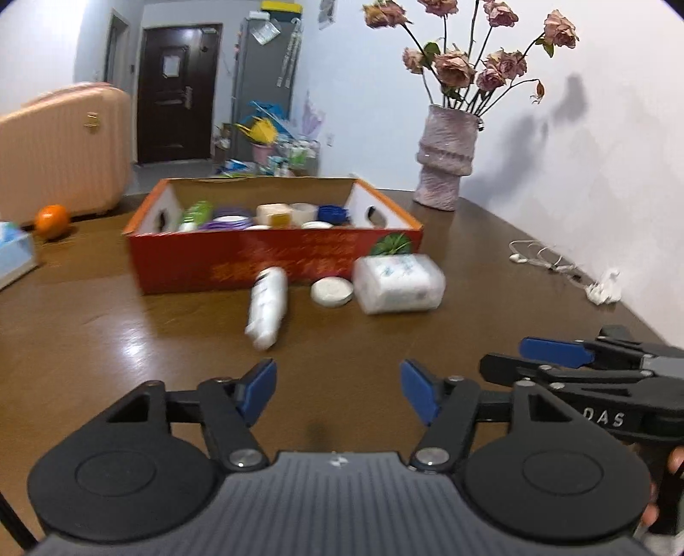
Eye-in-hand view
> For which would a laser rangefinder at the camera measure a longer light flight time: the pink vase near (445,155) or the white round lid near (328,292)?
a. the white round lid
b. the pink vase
b
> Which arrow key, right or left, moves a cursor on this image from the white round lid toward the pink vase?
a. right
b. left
a
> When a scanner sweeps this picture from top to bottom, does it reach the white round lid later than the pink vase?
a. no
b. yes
b
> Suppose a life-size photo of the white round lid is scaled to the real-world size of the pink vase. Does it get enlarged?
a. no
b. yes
b
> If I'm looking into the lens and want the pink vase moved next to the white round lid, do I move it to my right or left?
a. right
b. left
a
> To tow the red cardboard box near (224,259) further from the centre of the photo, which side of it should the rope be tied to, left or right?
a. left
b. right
a
